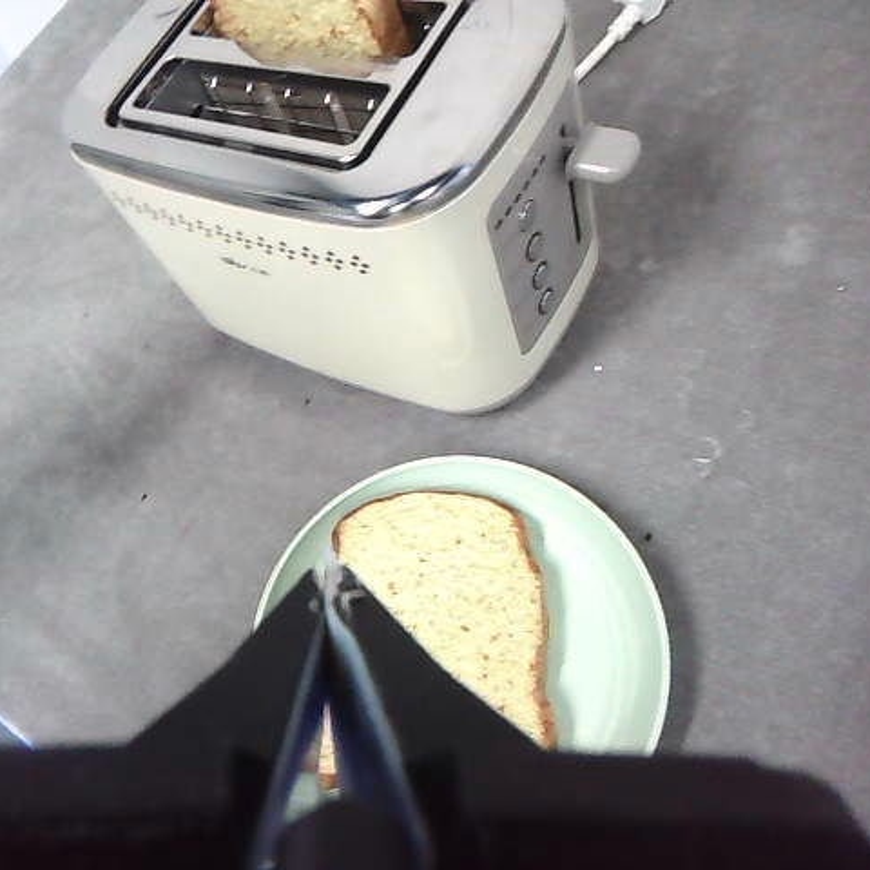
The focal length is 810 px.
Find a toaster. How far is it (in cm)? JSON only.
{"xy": [381, 222], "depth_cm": 33.1}
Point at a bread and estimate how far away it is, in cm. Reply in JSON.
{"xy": [301, 31], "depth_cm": 40.1}
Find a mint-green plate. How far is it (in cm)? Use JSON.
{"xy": [608, 684], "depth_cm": 37.4}
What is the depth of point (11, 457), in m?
0.589
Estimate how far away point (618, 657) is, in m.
0.378
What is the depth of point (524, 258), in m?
0.384
